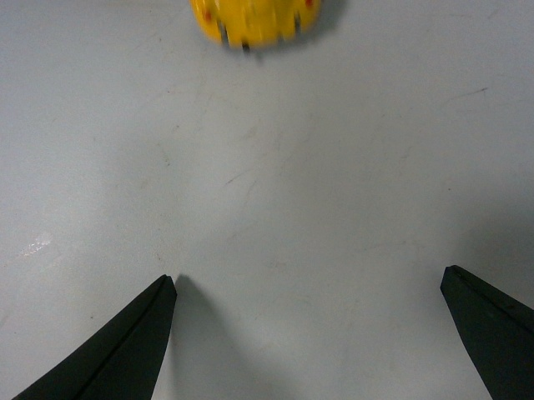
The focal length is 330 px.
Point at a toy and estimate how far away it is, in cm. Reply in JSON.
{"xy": [254, 20], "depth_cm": 10.7}
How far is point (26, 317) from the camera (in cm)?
10.5
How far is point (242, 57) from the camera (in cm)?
11.7
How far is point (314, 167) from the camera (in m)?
0.12
